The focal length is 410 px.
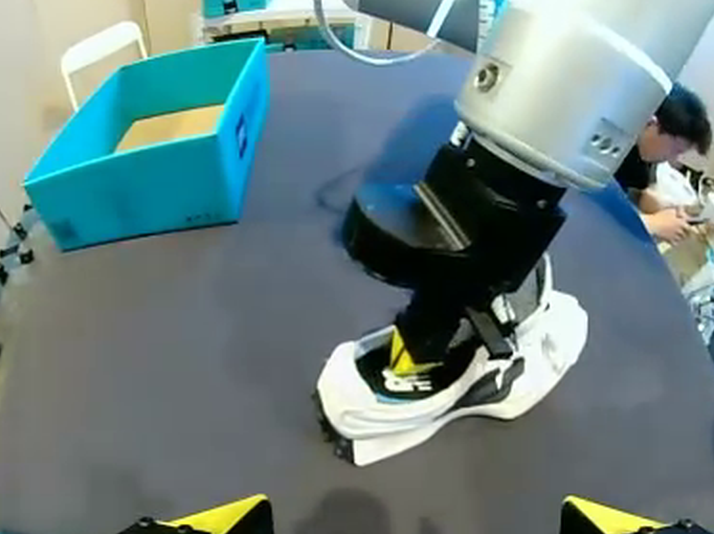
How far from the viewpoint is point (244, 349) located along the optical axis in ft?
1.328

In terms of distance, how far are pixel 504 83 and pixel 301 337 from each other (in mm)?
319

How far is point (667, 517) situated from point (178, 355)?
1.836 feet

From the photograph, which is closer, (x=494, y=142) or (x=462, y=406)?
(x=494, y=142)

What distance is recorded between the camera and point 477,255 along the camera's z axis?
20.9cm

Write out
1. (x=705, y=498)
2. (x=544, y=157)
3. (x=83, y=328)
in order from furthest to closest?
1. (x=83, y=328)
2. (x=705, y=498)
3. (x=544, y=157)

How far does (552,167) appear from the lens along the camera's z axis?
0.171m

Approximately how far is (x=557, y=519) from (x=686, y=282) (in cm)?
192.3

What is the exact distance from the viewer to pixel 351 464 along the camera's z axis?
0.330m

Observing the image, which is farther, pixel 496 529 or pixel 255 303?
pixel 255 303

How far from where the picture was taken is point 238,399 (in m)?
0.369

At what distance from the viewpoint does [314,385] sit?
0.379 meters

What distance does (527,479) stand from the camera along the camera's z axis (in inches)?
12.41

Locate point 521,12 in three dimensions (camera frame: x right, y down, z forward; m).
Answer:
(0.069, -0.126, 0.154)

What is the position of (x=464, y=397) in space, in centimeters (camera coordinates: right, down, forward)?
(8.7, 10.5, 31.0)

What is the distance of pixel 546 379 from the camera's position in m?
0.345

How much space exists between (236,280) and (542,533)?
0.422 meters
